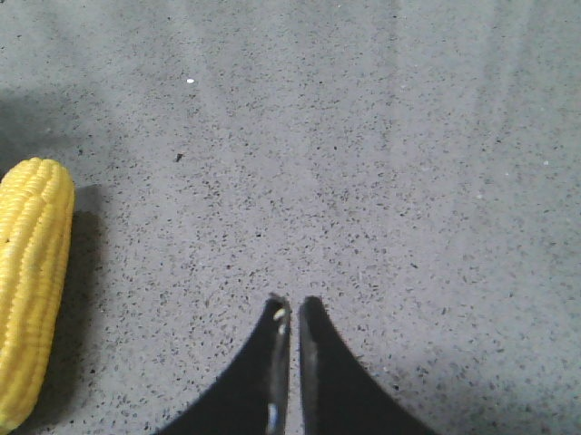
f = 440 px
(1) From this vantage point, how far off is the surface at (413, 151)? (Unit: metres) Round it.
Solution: 0.31 m
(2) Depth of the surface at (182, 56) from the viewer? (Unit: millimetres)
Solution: 430 mm
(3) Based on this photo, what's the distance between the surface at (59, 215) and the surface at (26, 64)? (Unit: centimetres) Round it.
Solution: 28 cm
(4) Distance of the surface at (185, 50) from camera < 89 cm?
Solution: Yes
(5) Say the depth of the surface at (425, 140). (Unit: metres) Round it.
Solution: 0.31 m
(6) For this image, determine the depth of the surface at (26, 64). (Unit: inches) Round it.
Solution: 18 in
